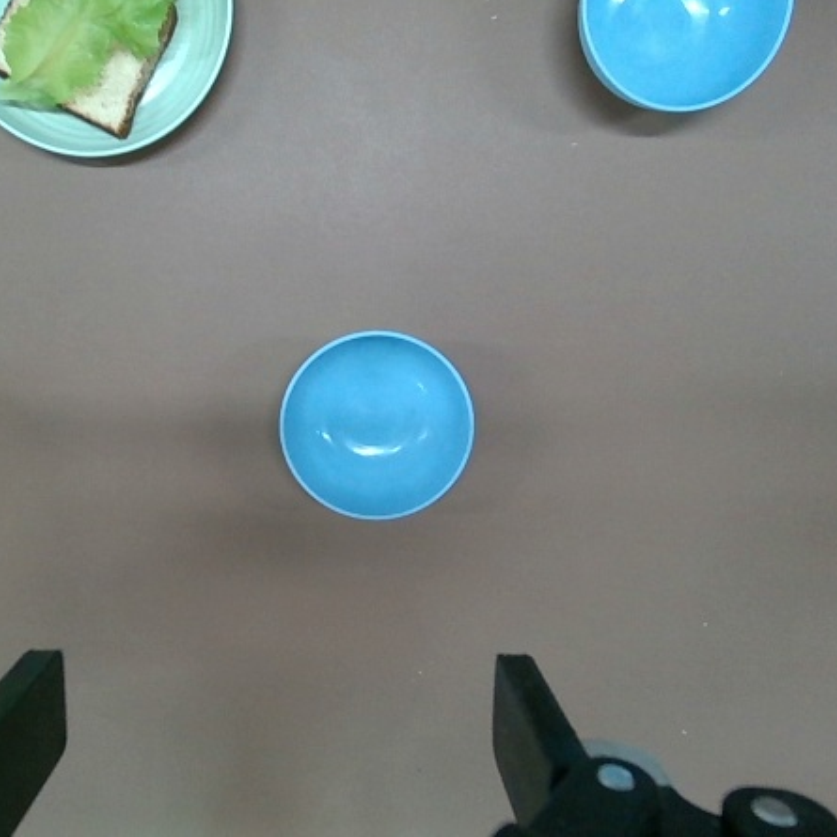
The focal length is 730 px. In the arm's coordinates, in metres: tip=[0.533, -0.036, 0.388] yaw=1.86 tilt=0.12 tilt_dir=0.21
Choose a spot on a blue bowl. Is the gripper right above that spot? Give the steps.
Blue bowl: pixel (375, 409)
Going straight down, the gripper lands at: (320, 369)
Error right in the picture ~ 0.042 m
Error up in the picture ~ -0.032 m
Picture right, in the arm's axes = (cos(yaw), sin(yaw)) = (cos(1.86), sin(1.86)) = (-0.285, 0.958)
Picture up, in the arm's axes = (-sin(yaw), cos(yaw)) = (-0.958, -0.285)
Move = error right * picture right + error up * picture up = 0.042 * (-0.285, 0.958) + (-0.032) * (-0.958, -0.285) = (0.019, 0.049) m
Goal = tip + move = (0.533, -0.036) + (0.019, 0.049) = (0.552, 0.013) m
Distance to move = sqrt(0.019**2 + 0.049**2) = 0.053 m
Lined up (within 0.02 m)? 0.053 >= 0.02, so no
